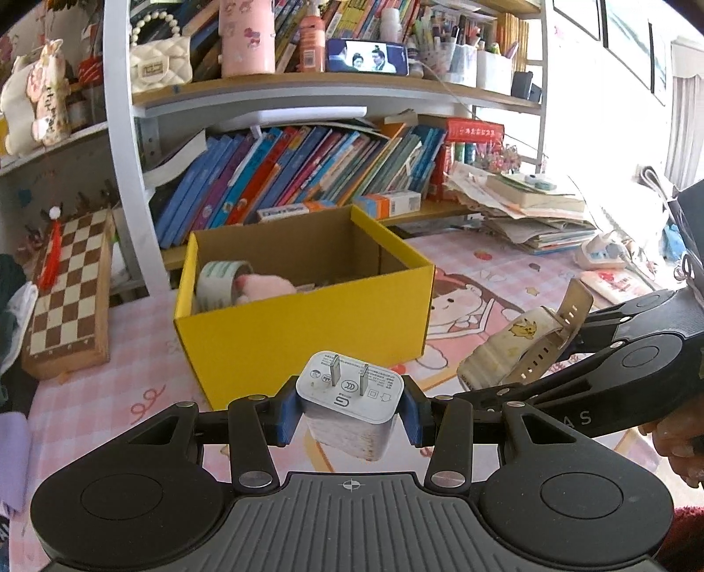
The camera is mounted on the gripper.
<question>Camera-wise, the surface at (497,250) or the surface at (234,368), which is closer?</question>
<answer>The surface at (234,368)</answer>
<question>What depth does the camera see the surface at (134,104) at?</question>
<answer>33.8 cm</answer>
<question>Say the depth of the surface at (269,207).</question>
<answer>59.4 cm</answer>
<question>I'm checking: the surface at (198,493) further than 4 cm from the camera? Return a boolean.</question>
<answer>True</answer>
<question>the surface at (274,226) further from lens than the surface at (205,181)
Return a boolean.</question>
<answer>False</answer>
<question>The surface at (234,368) to the surface at (205,181), how far?</question>
<answer>40.0 cm</answer>
